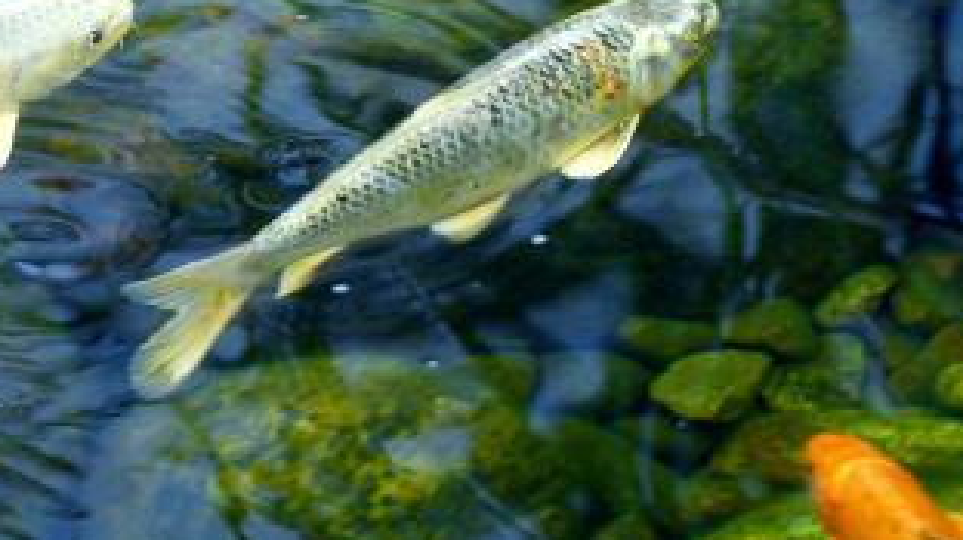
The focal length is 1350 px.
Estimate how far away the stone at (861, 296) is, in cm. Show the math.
Opposite edges: (821, 326), (891, 268)
Actual size ≈ 29.7 cm
Apparent size = √((891 − 821)² + (326 − 268)²) = 91 px
Distance from the camera = focal length × actual size / apparent size = 1350 × 29.7 / 91 = 440.6 cm
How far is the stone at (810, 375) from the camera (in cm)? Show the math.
Opposite edges: (766, 380), (864, 380)
Actual size ≈ 31.3 cm
Apparent size = 864 − 766 = 98 px
Distance from the camera = focal length × actual size / apparent size = 1350 × 31.3 / 98 = 431.2 cm
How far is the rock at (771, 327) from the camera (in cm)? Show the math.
Opposite edges: (728, 321), (818, 342)
Actual size ≈ 29.5 cm
Apparent size = √((818 − 728)² + (342 − 321)²) = 92 px
Distance from the camera = focal length × actual size / apparent size = 1350 × 29.5 / 92 = 432.9 cm
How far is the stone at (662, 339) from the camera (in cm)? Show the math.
Opposite edges: (618, 331), (714, 342)
Actual size ≈ 30.6 cm
Apparent size = √((714 − 618)² + (342 − 331)²) = 97 px
Distance from the camera = focal length × actual size / apparent size = 1350 × 30.6 / 97 = 425.9 cm
